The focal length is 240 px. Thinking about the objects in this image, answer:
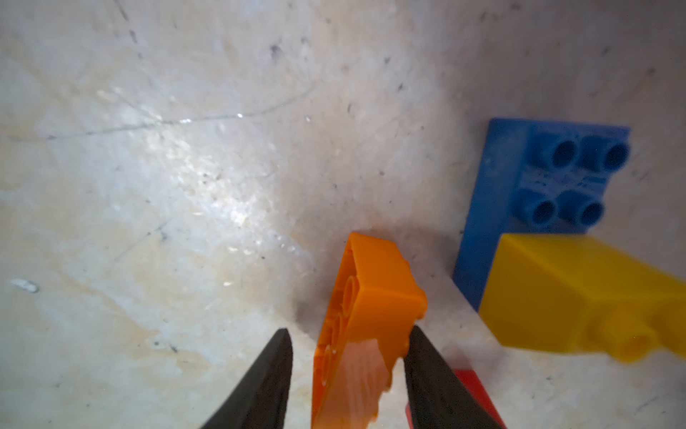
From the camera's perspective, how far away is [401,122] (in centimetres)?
8.2

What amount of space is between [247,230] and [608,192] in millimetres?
147

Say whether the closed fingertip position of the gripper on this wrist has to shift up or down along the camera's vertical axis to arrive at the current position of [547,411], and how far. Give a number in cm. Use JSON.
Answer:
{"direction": "down", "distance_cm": 6.6}

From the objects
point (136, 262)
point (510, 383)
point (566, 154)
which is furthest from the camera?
point (510, 383)

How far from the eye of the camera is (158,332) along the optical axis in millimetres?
102

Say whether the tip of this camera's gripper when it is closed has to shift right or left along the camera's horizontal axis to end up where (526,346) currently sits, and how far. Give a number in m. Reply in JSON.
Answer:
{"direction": "right", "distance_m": 0.052}

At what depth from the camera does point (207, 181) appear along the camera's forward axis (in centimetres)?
8.3

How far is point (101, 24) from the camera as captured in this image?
66 mm

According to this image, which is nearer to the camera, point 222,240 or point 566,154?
point 566,154

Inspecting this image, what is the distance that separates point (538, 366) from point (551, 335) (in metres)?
0.102

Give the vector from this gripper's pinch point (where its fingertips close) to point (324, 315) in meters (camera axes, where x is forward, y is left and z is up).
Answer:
(0.012, 0.010, 0.007)

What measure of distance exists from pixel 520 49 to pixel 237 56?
90 mm

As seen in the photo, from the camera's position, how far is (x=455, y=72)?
0.258 feet

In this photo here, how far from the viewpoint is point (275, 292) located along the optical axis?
0.330 feet

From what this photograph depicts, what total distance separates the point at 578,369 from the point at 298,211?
18.0cm

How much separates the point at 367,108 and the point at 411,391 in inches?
3.72

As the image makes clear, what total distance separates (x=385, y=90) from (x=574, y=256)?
7.1 centimetres

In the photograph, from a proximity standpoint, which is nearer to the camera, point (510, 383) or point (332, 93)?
point (332, 93)

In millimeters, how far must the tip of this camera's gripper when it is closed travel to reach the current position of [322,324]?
18

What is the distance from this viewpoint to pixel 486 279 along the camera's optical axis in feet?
0.279

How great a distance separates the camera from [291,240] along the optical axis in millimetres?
93

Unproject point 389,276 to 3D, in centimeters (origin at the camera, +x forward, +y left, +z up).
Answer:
(7.5, -1.4, -1.9)

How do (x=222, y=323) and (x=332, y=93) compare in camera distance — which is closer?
(x=332, y=93)

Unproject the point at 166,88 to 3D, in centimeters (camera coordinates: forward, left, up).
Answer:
(7.3, 5.4, 3.5)

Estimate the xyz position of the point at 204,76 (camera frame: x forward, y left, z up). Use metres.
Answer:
(0.073, 0.042, 0.038)

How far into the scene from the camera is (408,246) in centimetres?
9.9

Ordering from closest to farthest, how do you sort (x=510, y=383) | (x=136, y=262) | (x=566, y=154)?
(x=566, y=154) → (x=136, y=262) → (x=510, y=383)
